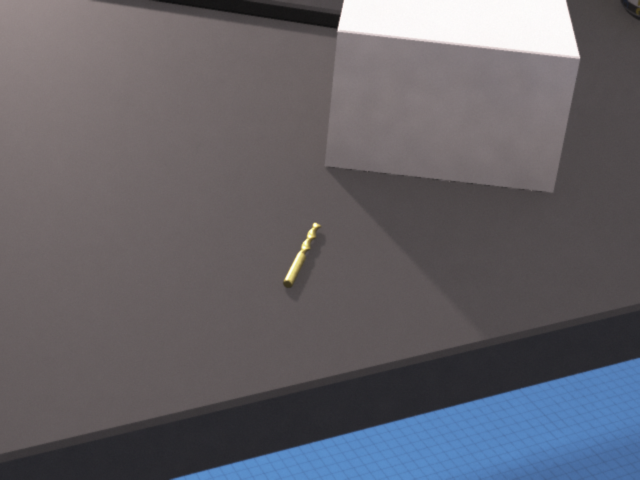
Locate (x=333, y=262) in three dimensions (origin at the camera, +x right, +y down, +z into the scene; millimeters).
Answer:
(6, 10, 536)

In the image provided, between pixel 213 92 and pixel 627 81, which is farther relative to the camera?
pixel 627 81

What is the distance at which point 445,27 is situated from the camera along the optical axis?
0.59 meters

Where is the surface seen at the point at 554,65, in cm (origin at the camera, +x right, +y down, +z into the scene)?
(10.7, -8.0, 57.6)

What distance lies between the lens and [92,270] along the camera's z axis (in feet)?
1.69

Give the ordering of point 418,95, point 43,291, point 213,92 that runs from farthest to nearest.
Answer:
1. point 213,92
2. point 418,95
3. point 43,291

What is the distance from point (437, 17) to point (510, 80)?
0.05m

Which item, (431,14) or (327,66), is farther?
(327,66)

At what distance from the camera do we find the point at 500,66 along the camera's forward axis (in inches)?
22.78

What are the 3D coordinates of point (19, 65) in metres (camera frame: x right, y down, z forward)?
(-0.164, -0.095, 0.688)

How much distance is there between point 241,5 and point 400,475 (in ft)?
3.94

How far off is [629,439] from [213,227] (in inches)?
61.37

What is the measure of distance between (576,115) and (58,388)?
36.2 centimetres

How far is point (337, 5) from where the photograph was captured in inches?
30.67

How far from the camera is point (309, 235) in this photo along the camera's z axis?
21.57 inches

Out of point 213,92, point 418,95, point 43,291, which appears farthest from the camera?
point 213,92

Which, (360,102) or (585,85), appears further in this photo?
(585,85)

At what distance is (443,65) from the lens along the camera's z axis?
0.58 meters

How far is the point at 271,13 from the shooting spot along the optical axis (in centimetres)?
77.9

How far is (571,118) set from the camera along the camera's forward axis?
2.260 feet

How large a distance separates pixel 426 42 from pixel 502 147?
64 millimetres

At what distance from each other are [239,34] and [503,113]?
0.731ft

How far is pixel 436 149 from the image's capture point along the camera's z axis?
0.60 m
